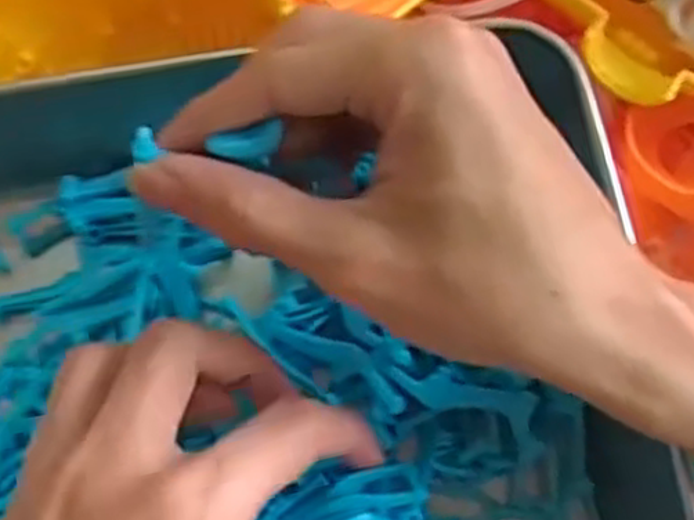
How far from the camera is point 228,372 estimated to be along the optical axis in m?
0.26

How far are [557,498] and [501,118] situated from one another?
137 mm

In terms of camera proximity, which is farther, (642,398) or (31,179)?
(31,179)

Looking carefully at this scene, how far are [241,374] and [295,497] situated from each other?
5.4 centimetres

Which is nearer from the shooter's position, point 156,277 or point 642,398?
point 642,398

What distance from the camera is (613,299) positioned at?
0.21m

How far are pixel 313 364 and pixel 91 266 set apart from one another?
8.1 cm

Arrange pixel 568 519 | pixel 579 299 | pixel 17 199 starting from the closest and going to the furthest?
pixel 579 299 → pixel 568 519 → pixel 17 199

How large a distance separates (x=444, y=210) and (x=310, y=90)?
4.2 cm

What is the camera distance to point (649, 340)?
0.21 meters

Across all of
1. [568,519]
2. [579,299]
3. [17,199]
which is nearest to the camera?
[579,299]

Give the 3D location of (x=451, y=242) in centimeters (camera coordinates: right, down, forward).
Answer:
(2.4, -0.4, 21.1)

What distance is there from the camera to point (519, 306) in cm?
21.1

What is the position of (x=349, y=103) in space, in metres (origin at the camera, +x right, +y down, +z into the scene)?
(0.001, -0.037, 0.219)

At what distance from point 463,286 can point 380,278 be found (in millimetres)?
19

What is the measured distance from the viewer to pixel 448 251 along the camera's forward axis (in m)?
0.21

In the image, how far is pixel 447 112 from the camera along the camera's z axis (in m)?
0.21

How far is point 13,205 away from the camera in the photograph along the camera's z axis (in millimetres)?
335

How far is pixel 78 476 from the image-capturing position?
21.6cm

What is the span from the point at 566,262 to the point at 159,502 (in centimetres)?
10.5

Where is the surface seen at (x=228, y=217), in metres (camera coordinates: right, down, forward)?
(-0.028, -0.010, 0.225)

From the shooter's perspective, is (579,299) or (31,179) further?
(31,179)

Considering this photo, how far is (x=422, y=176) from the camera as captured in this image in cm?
21.2
